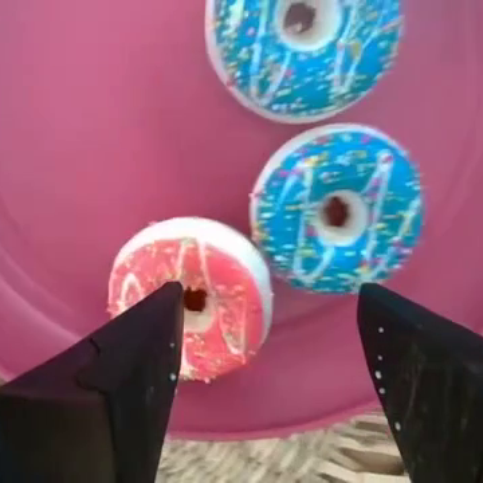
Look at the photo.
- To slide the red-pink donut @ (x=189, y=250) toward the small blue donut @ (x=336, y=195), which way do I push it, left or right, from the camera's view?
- Right.
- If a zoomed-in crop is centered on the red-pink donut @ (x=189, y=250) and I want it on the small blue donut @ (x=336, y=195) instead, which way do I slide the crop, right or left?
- Right.
